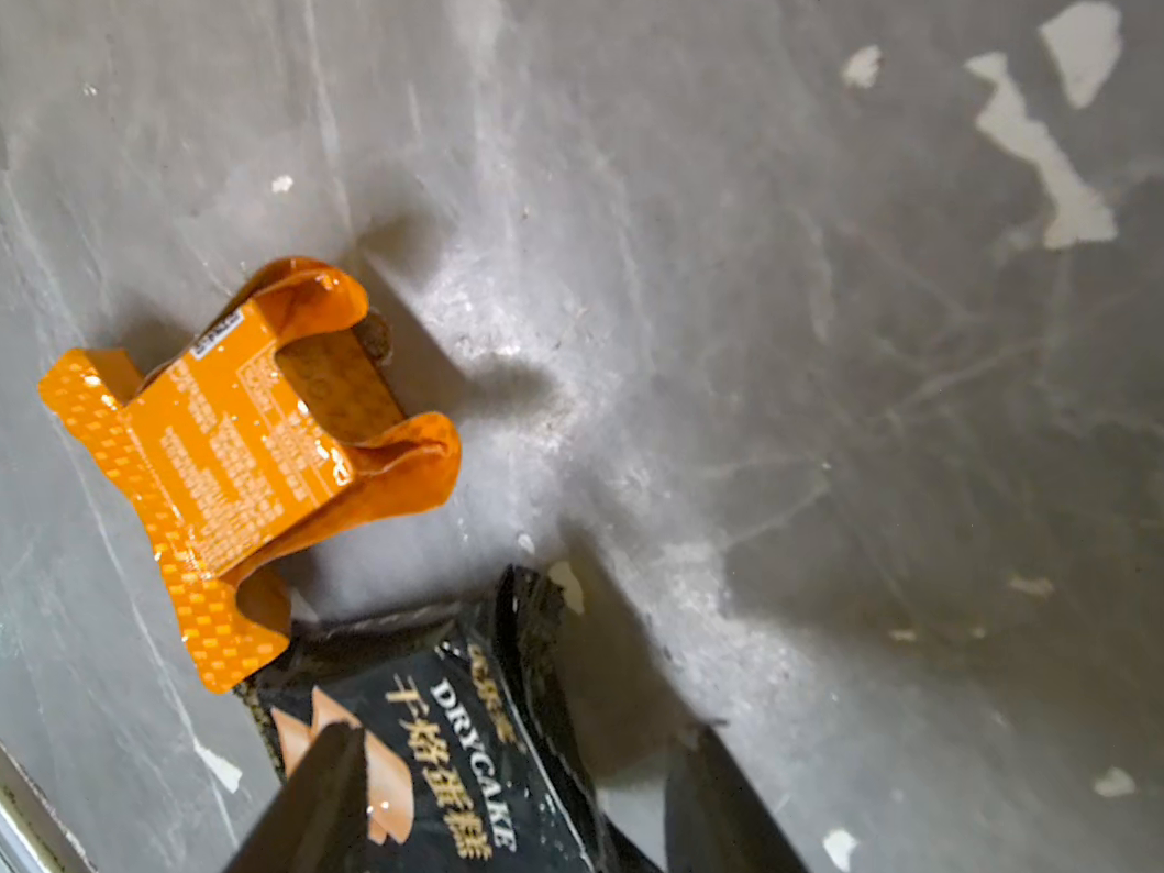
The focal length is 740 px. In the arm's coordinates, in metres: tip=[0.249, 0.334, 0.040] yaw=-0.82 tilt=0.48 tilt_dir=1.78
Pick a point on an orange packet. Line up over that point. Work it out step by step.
Orange packet: pixel (235, 444)
Spot straight below the gripper: (563, 642)
Offset right in the picture ≈ -0.053 m
Offset up in the picture ≈ 0.029 m
Picture right, in the arm's axes = (cos(yaw), sin(yaw)) = (cos(-0.82), sin(-0.82)) = (0.682, -0.731)
Picture up, in the arm's axes = (-sin(yaw), cos(yaw)) = (0.731, 0.682)
Move = offset right × picture right + offset up × picture up = -0.053 × (0.682, -0.731) + 0.029 × (0.731, 0.682) = (-0.015, 0.059) m
Goal = tip + move = (0.249, 0.334) + (-0.015, 0.059) = (0.234, 0.393) m
Distance to move = √((-0.015)² + 0.059²) = 0.061 m
Lined up before moving (within 0.02 m)? 0.061 ≥ 0.02, so no
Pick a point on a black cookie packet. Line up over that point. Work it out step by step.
Black cookie packet: pixel (457, 769)
Spot straight below the gripper: (563, 642)
Offset right in the picture ≈ -0.014 m
Offset up in the picture ≈ -0.020 m
Picture right, in the arm's axes = (cos(yaw), sin(yaw)) = (cos(-0.82), sin(-0.82)) = (0.682, -0.731)
Picture up, in the arm's axes = (-sin(yaw), cos(yaw)) = (0.731, 0.682)
Move = offset right × picture right + offset up × picture up = -0.014 × (0.682, -0.731) + (-0.020) × (0.731, 0.682) = (-0.024, -0.003) m
Goal = tip + move = (0.249, 0.334) + (-0.024, -0.003) = (0.225, 0.331) m
Distance to move = √((-0.024)² + (-0.003)²) = 0.024 m
Lined up before moving (within 0.02 m)? 0.024 ≥ 0.02, so no
